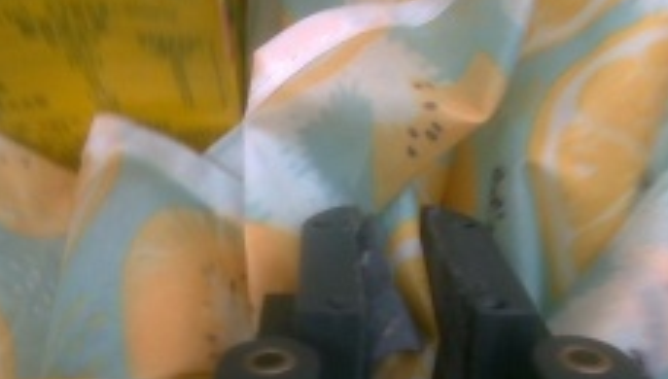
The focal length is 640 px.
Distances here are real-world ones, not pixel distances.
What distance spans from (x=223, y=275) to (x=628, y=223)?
5.9 centimetres

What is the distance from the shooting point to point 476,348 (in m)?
0.073

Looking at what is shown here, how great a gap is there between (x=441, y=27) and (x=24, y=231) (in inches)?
3.42

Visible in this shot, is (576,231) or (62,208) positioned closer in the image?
(576,231)

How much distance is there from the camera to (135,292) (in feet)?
0.295

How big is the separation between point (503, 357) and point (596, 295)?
2.2 cm

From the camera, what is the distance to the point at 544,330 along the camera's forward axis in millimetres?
73

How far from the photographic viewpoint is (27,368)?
0.362 feet

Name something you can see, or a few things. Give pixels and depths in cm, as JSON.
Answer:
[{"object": "lemon-print bag", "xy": [354, 126], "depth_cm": 9.4}]

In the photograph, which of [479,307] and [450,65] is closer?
[479,307]

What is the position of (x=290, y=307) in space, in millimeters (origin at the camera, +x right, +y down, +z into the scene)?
(-6, 15, 82)

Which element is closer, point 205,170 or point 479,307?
point 479,307

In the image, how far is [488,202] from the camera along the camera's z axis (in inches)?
3.70

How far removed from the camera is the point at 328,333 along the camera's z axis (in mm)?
72

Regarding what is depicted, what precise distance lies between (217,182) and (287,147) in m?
0.012

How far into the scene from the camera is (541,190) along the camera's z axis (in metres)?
0.090

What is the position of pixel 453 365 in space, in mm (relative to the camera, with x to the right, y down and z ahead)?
(15, 22, 78)

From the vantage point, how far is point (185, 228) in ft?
0.307
